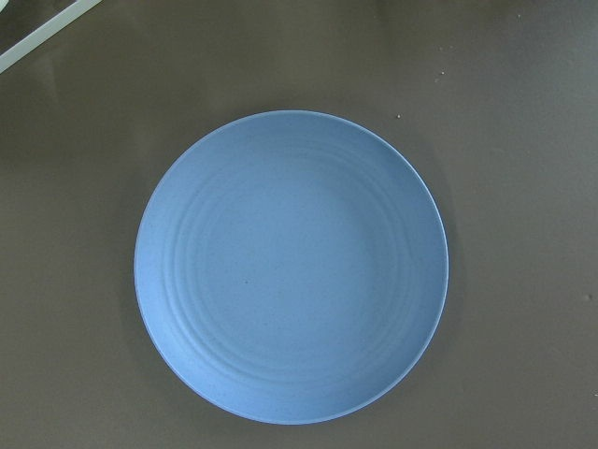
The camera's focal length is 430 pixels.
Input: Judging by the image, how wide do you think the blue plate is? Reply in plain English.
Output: 23.1 cm or so.
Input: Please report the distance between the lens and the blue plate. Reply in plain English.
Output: The blue plate sits about 33.6 cm away.
